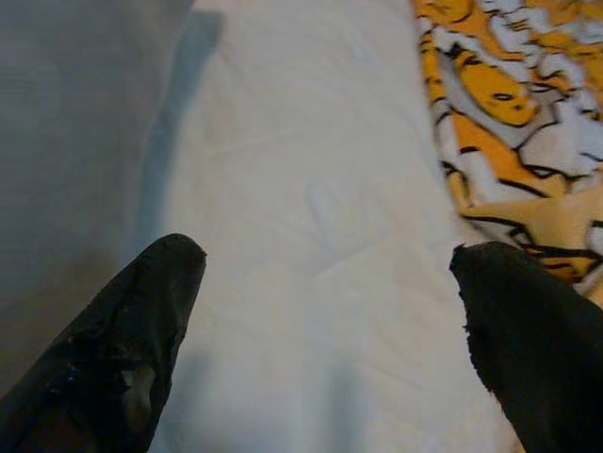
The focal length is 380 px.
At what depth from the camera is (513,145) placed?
0.39 m

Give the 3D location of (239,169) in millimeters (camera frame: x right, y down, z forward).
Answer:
(-44, -42, 279)

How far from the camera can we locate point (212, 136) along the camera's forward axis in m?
0.29

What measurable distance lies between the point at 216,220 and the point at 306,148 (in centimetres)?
10.2

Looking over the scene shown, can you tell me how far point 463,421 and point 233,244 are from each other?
0.17 meters

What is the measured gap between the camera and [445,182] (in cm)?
33.5

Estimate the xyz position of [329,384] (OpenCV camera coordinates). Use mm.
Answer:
(17, 89, 217)

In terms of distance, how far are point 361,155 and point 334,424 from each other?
0.21 meters

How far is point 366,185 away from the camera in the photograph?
1.005 ft

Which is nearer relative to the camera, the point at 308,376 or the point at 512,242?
the point at 308,376

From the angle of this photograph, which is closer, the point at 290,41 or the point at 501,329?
the point at 501,329

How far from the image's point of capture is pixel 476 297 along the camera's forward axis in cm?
9.1

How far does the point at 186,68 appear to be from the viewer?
0.32m

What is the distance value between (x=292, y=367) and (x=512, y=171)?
285 millimetres

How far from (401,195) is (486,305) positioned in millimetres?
232

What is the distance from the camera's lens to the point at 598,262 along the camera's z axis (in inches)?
10.40

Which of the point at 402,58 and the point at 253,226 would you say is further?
the point at 402,58

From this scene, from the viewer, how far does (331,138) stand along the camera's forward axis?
1.065 ft

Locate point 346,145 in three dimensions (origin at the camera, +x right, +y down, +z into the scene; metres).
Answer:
(0.039, -0.068, 0.325)

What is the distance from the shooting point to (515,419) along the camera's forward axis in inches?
3.06

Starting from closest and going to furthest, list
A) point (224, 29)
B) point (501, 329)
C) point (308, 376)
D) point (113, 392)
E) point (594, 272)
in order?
point (113, 392), point (501, 329), point (308, 376), point (594, 272), point (224, 29)

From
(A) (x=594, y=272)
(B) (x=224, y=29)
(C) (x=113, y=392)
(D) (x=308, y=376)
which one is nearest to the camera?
(C) (x=113, y=392)

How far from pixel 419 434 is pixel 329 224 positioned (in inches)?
5.54
